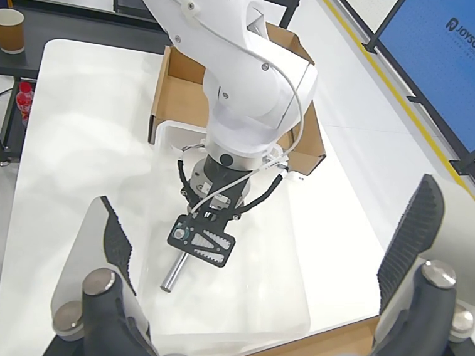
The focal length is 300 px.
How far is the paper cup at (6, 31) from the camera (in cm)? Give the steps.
Physical size: about 10.4 cm
Edge pixels: (6, 8), (7, 52)
Size in pixels = sqrt((7 - 6)^2 + (52 - 8)^2) = 44 px
Depth = focal length * physical size / size in pixels = 300 * 10.4 / 44 = 70.9 cm
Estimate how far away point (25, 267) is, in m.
0.332
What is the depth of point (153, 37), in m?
0.977
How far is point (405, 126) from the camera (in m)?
2.070
